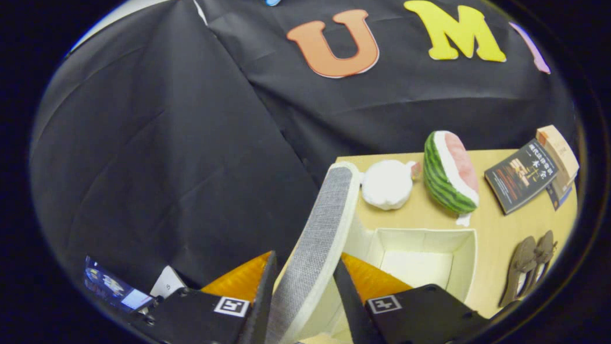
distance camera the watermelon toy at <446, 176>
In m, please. Its depth is about 0.368 meters.
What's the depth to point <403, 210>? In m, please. Roughly 0.480 meters.
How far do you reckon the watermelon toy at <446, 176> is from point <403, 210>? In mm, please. approx 175 millimeters
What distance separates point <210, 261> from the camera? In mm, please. 722 millimeters from the camera.
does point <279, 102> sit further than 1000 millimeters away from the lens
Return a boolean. false
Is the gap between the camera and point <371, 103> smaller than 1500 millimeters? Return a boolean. true
